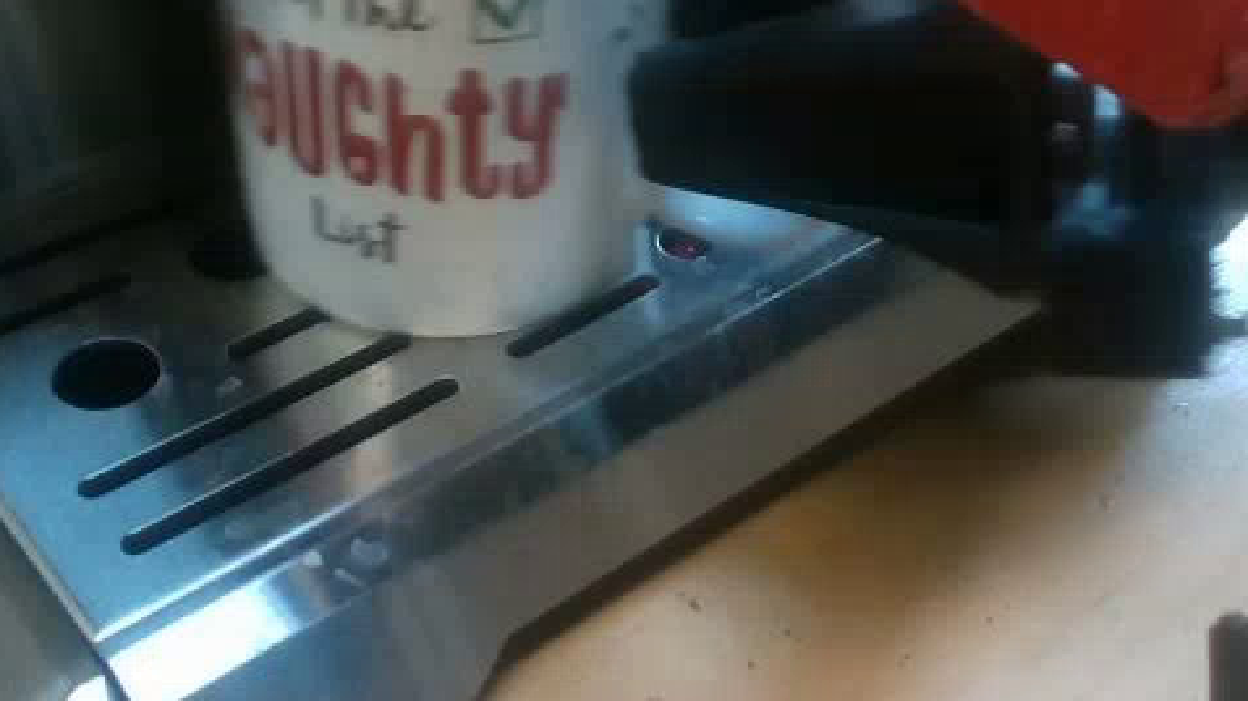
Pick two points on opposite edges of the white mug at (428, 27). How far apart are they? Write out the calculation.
Real size ≈ 7.2 cm
Endpoints: (228, 27), (660, 27)
Apparent size = 660 - 228 = 432 px
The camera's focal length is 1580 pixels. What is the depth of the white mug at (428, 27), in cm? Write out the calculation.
Depth = focal length × real size / apparent size = 1580 × 7.2 / 432 = 26.3 cm
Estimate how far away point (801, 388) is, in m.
0.315
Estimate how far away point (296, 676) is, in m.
0.256
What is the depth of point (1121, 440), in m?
0.360
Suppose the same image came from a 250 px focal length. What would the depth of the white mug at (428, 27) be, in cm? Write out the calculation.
Depth = focal length × real size / apparent size = 250 × 7.2 / 432 = 4.2 cm
